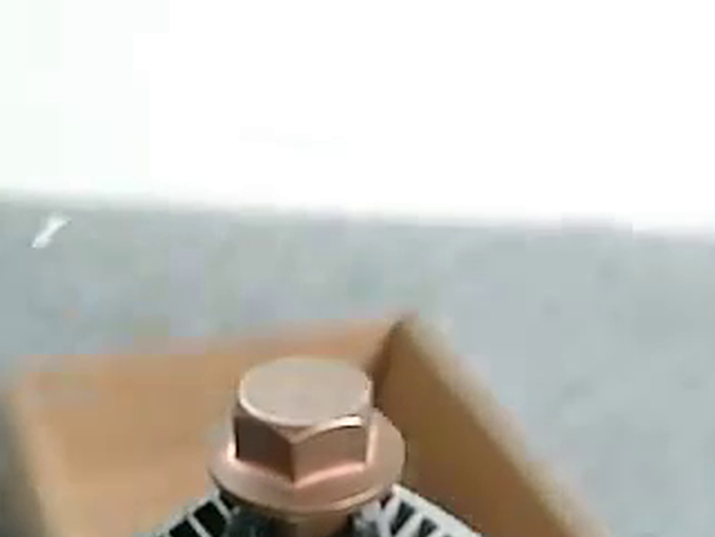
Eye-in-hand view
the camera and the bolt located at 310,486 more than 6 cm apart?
Yes.
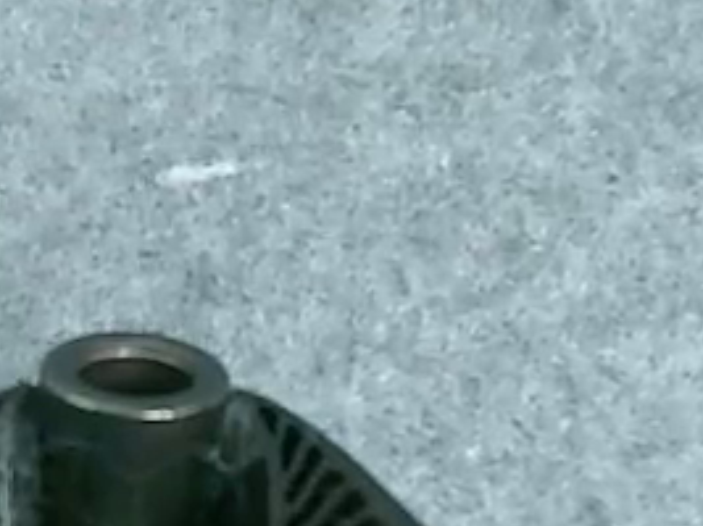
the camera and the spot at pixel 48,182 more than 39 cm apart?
No.
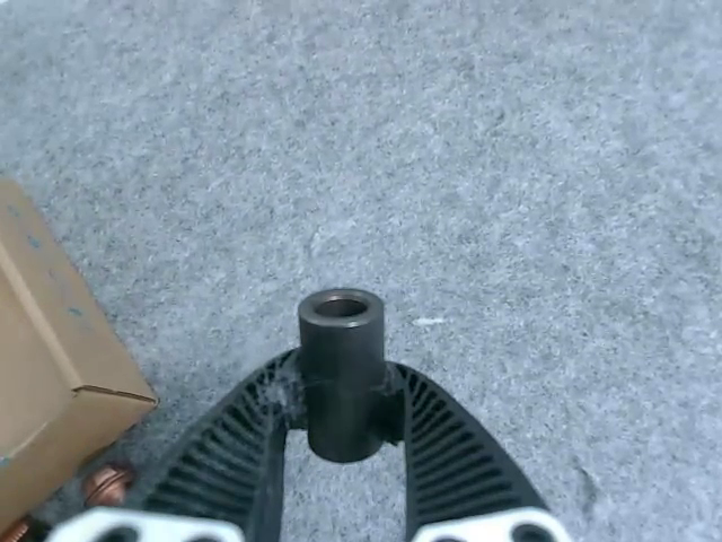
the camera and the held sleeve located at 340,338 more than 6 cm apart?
Yes.
